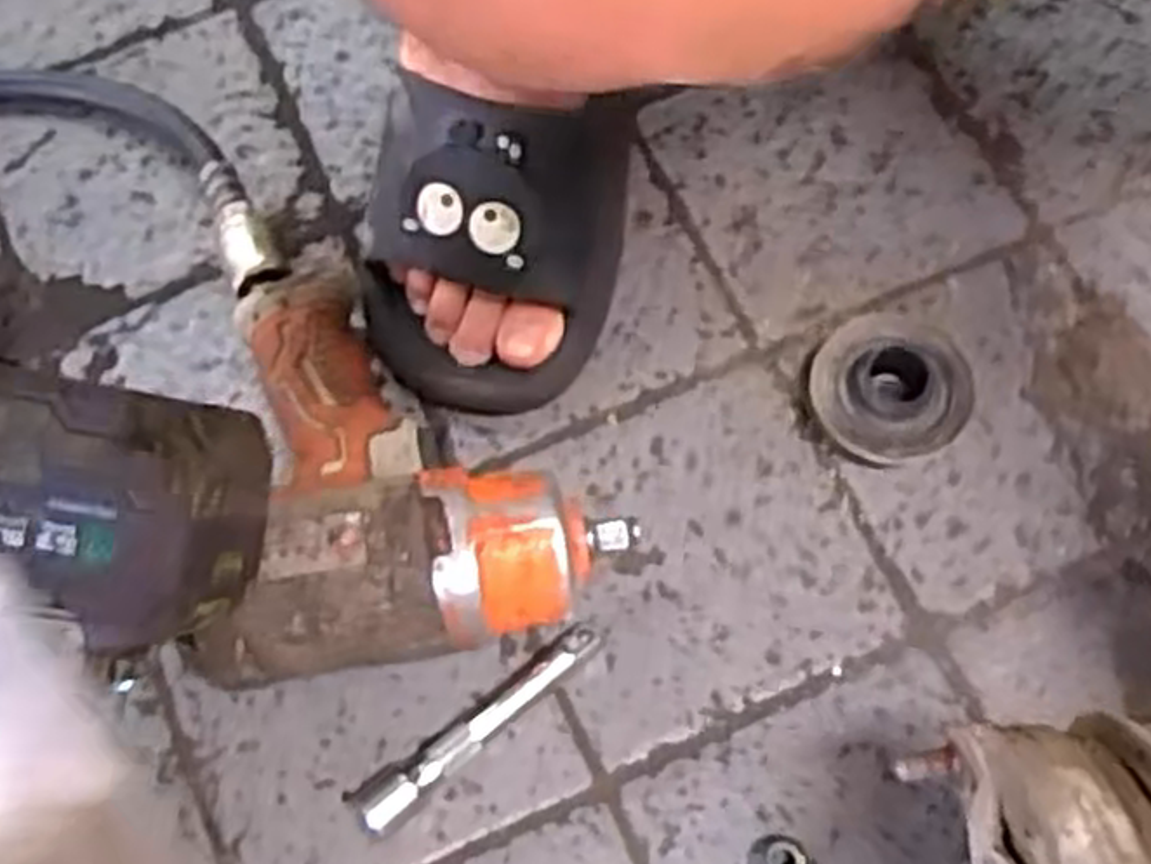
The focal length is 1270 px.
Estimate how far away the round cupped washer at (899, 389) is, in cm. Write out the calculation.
Edge pixels: (805, 389), (974, 389)
Physical span ≈ 7.7 cm
Span in pixels = 974 − 805 = 169 px
Depth = focal length × physical span ÷ span in pixels = 1270 × 7.7 ÷ 169 = 57.9 cm
